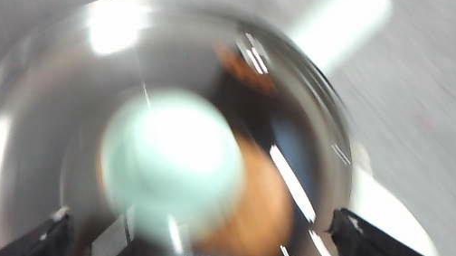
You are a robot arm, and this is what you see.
What 3D move, in the hand's own frame, puts the fingertips on the knob seen at (170, 161)? A rough figure will do. Reply in plain English. In the end effector's own frame, reaching the knob seen at (170, 161) takes a move of 0.01m left, 0.01m up and 0.02m forward.
What lateral offset separates the potato seen at (256, 211) from the gripper's fingertips? A rough figure will do. Reply in plain English. Measured sideways from the fingers, the position of the potato seen at (256, 211) is 0.02m right.
How far is the potato seen at (256, 211) from where the picture was taken? A rough figure will do. Reply in plain English. The camera is separated from the potato seen at (256, 211) by 0.18m.
